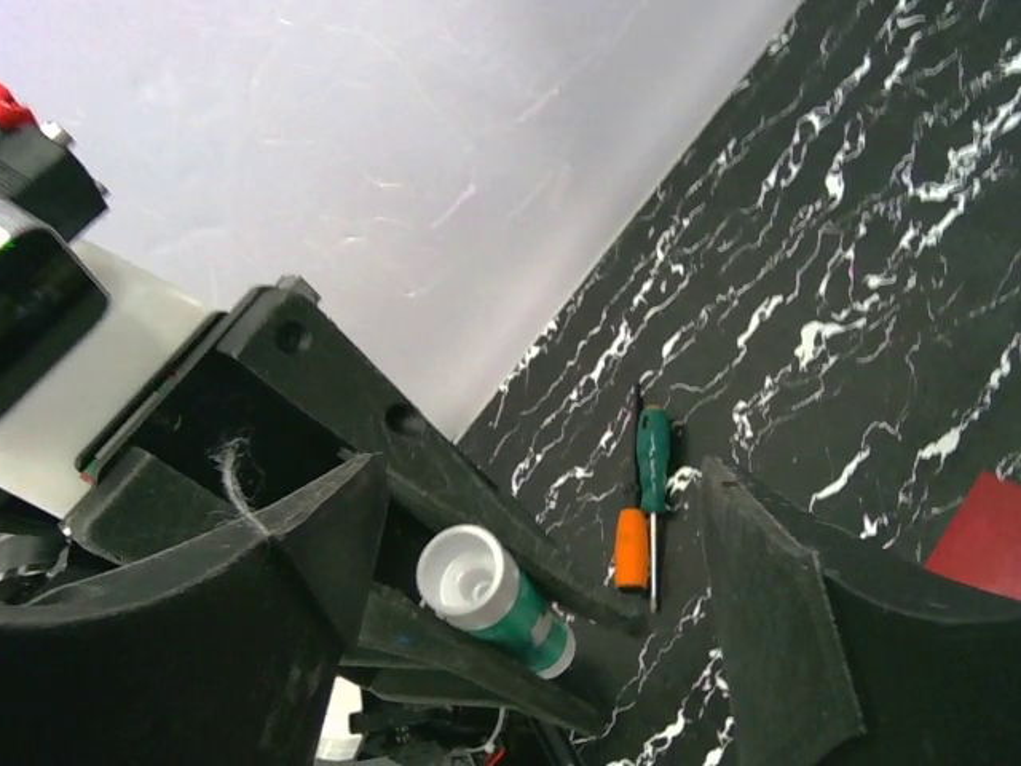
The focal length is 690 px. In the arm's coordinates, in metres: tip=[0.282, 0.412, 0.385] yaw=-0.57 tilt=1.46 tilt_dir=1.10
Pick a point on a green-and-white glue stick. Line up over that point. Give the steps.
Green-and-white glue stick: pixel (496, 599)
Where the gripper would land: (959, 674)
Error right in the picture: about -0.015 m
Error up in the picture: about -0.024 m, ignoring height (the point only appears above the landing spot because of the viewpoint)
Picture right, in the arm's axes = (cos(yaw), sin(yaw)) = (cos(-0.57), sin(-0.57)) = (0.842, -0.540)
Picture up, in the arm's axes = (-sin(yaw), cos(yaw)) = (0.540, 0.842)
Move = error right * picture right + error up * picture up = -0.015 * (0.842, -0.540) + (-0.024) * (0.540, 0.842) = (-0.026, -0.012) m
New position = tip + move = (0.282, 0.412) + (-0.026, -0.012) = (0.256, 0.400) m
Distance to move = sqrt((-0.026)^2 + (-0.012)^2) = 0.029 m
Lined up before the move (within 0.02 m)? 0.029 >= 0.02, so no
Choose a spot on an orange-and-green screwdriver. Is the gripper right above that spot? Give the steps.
Orange-and-green screwdriver: pixel (645, 503)
Where the gripper would land: (959, 674)
Error right in the picture: about -0.188 m
Error up in the picture: about 0.147 m
Picture right, in the arm's axes = (cos(yaw), sin(yaw)) = (cos(-0.57), sin(-0.57)) = (0.842, -0.540)
Picture up, in the arm's axes = (-sin(yaw), cos(yaw)) = (0.540, 0.842)
Move = error right * picture right + error up * picture up = -0.188 * (0.842, -0.540) + 0.147 * (0.540, 0.842) = (-0.079, 0.225) m
New position = tip + move = (0.282, 0.412) + (-0.079, 0.225) = (0.203, 0.637) m
Distance to move = sqrt((-0.079)^2 + 0.225^2) = 0.238 m
Lined up (within 0.02 m)? 0.238 >= 0.02, so no
